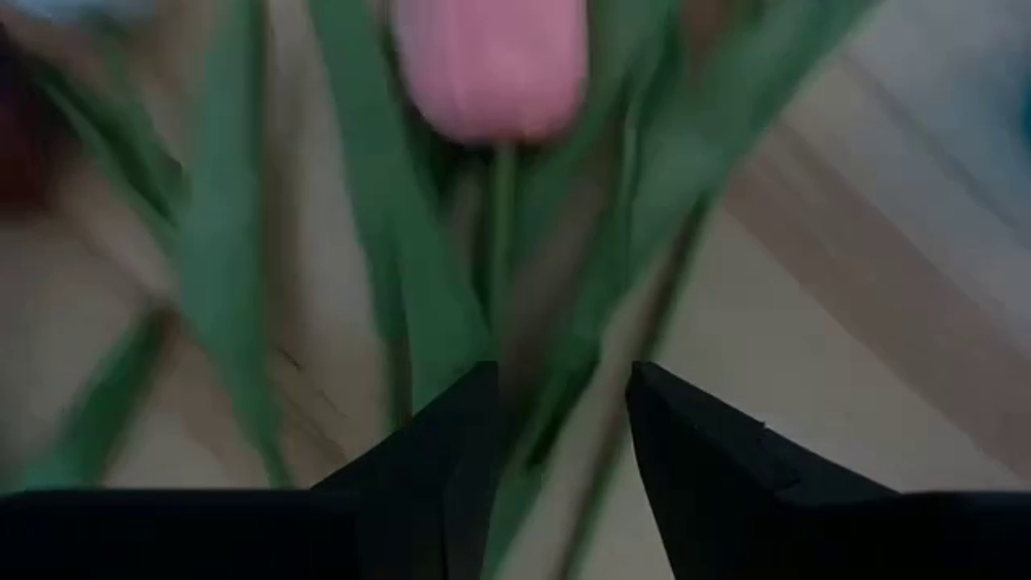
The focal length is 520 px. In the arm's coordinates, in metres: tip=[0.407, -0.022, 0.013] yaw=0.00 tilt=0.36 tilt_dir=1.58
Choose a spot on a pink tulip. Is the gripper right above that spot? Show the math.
Pink tulip: pixel (488, 68)
Where the gripper would land: (564, 369)
Gap right in the image ≈ -0.017 m
Gap up in the image ≈ 0.060 m
Image right, in the arm's axes = (cos(yaw), sin(yaw)) = (cos(0.00), sin(0.00)) = (1.000, 0.000)
Image up, in the arm's axes = (-sin(yaw), cos(yaw)) = (0.000, 1.000)
Move = gap right · image right + gap up · image up = -0.017 · (1.000, 0.000) + 0.060 · (0.000, 1.000) = (-0.017, 0.060) m
New position = tip + move = (0.407, -0.022) + (-0.017, 0.060) = (0.390, 0.038) m
Distance to move = √((-0.017)² + 0.060²) = 0.062 m
Lined up (within 0.02 m)? 0.062 ≥ 0.02, so no
